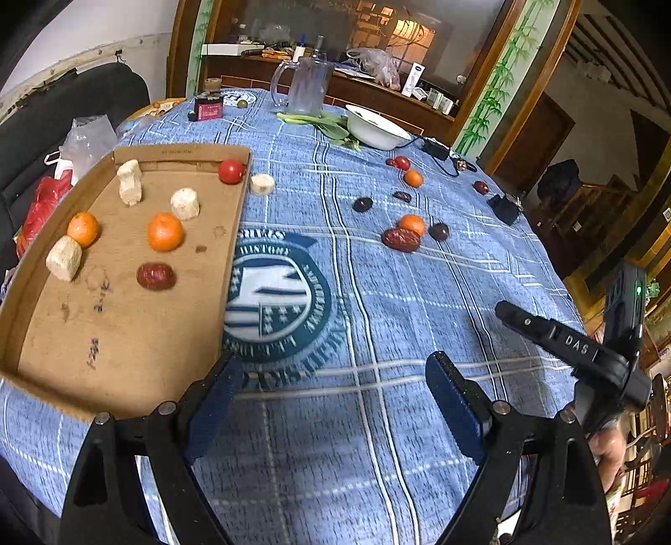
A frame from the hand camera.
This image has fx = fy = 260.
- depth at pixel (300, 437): 14.4 cm.
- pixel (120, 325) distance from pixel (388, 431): 21.2 cm.
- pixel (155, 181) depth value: 23.9 cm.
